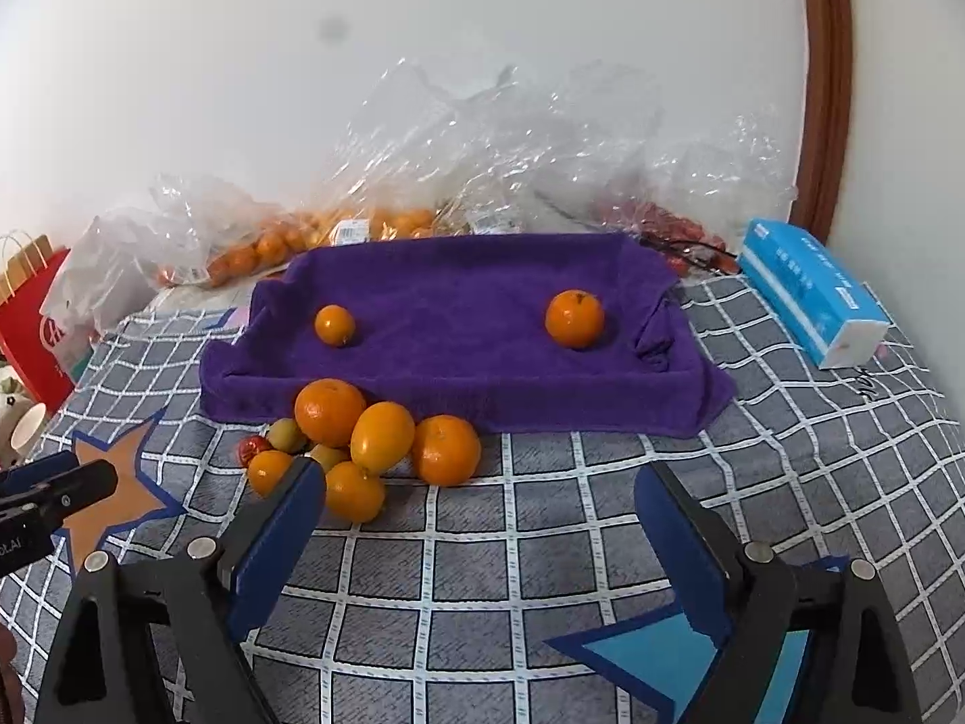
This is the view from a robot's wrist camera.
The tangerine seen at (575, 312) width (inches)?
1.7 in

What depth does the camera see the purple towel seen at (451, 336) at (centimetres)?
32.9 cm

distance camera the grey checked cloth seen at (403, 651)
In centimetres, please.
15.0 cm

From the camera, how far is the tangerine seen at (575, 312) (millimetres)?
288 mm

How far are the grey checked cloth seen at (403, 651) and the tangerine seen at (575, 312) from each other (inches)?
9.3 in

